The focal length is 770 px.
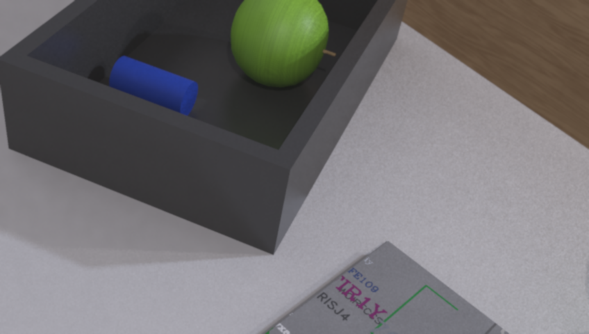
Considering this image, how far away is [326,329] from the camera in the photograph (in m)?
0.441

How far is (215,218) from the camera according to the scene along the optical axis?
0.495 meters

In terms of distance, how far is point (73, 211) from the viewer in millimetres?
497

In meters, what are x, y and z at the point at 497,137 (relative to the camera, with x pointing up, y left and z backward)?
(0.024, -0.165, -0.624)

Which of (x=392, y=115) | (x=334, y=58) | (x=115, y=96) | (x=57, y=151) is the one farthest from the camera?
(x=334, y=58)

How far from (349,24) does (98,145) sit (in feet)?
0.987

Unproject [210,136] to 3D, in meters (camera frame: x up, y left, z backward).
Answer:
(0.018, 0.050, -0.456)

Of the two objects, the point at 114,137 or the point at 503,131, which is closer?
the point at 114,137

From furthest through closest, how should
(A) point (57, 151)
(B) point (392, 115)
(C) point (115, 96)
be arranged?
(B) point (392, 115) > (A) point (57, 151) > (C) point (115, 96)

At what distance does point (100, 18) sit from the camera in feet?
1.841

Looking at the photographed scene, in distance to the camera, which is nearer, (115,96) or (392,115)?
(115,96)

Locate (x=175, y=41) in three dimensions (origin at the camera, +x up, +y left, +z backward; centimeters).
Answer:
(10.6, 10.1, -65.2)

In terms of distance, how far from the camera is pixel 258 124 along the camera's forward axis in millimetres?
586

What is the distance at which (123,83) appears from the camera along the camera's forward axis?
568 millimetres

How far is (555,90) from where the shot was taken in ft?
3.223

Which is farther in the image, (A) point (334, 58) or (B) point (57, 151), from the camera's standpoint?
(A) point (334, 58)

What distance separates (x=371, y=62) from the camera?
60.7 centimetres

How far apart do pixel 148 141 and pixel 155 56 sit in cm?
17.6

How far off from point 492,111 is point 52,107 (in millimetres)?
360

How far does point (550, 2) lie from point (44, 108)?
675 millimetres

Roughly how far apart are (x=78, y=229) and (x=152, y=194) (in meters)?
0.052

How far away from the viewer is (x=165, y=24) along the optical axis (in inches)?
26.34

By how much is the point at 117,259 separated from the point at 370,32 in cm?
24.8
